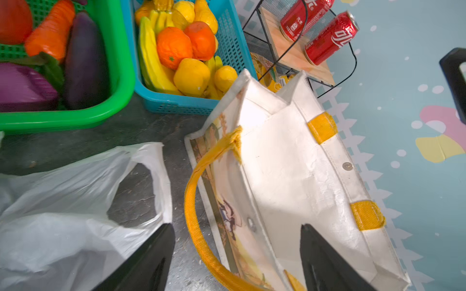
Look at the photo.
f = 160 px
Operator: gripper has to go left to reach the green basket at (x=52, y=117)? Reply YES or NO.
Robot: YES
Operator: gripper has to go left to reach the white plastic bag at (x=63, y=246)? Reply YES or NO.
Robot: YES
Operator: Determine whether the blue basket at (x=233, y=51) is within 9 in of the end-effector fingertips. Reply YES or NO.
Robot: NO
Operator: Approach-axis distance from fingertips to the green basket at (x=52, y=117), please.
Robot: 3.7 in forward.
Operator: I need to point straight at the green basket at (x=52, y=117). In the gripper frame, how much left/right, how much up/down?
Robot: 7.1 in left, then 1.4 in up.
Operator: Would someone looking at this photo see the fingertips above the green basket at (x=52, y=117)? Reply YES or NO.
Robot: NO.
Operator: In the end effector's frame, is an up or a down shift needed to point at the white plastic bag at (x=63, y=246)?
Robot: Down.
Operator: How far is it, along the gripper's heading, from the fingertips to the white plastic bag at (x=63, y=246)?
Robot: Approximately 2.5 in.
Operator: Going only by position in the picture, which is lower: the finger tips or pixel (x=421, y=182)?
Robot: The finger tips.
